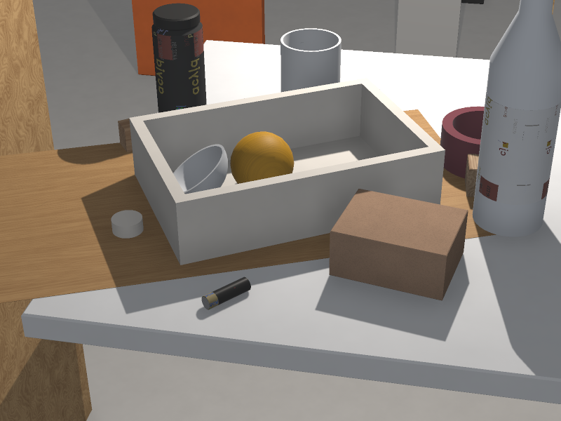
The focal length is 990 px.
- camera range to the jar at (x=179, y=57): 121.7 centimeters.
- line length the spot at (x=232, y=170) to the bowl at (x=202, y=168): 5.1 centimeters.
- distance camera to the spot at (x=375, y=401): 204.4 centimeters.
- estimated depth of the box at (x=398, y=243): 95.7 centimeters.
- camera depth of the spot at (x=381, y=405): 203.4 centimeters.
